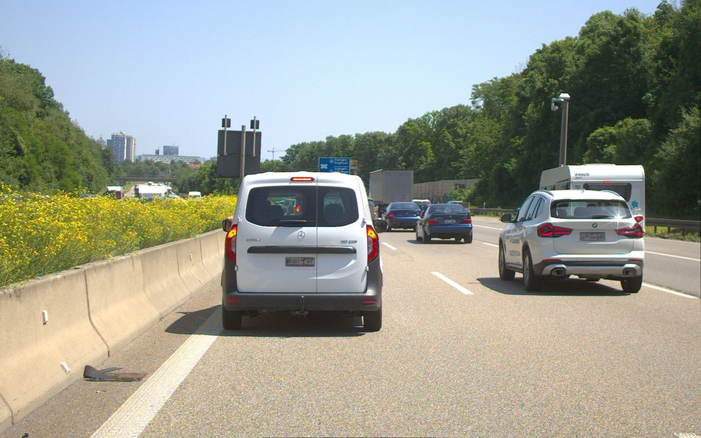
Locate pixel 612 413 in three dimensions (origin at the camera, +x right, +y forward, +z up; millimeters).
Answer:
(1889, 8957, -1415)

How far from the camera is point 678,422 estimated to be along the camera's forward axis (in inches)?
339

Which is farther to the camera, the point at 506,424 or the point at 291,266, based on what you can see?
the point at 291,266

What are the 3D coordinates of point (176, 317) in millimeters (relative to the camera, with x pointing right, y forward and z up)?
(-2121, 15490, -1267)

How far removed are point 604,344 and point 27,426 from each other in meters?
7.00

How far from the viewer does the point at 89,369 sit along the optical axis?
407 inches

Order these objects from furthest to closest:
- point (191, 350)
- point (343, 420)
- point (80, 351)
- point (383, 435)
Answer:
point (191, 350) → point (80, 351) → point (343, 420) → point (383, 435)

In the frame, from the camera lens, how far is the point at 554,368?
11.2 meters

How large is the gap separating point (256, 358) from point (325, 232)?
197 centimetres

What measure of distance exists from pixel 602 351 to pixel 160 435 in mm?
5877

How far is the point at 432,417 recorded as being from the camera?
8709 millimetres

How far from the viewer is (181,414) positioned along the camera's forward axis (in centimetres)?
876

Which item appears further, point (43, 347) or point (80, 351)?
point (80, 351)

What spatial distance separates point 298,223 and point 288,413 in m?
4.54

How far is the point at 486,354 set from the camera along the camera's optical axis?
12.3 m

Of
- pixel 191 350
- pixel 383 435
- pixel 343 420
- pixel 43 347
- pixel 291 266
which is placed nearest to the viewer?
pixel 383 435

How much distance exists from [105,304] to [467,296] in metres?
8.60

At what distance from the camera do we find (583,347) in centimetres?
1288

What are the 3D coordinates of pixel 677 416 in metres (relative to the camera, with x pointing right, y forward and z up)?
(2.29, 8.68, -1.39)

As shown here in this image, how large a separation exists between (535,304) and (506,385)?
312 inches

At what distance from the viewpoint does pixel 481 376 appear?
10.7 metres

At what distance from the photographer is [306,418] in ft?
28.2
